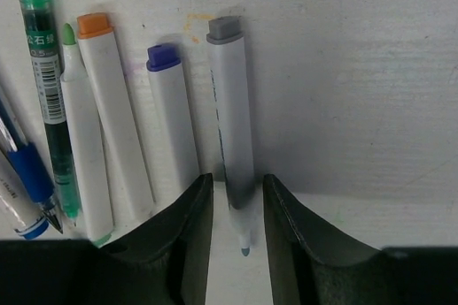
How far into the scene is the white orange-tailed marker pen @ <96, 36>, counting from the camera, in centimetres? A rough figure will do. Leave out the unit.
13
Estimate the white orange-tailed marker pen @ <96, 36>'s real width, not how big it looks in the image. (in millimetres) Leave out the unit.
12
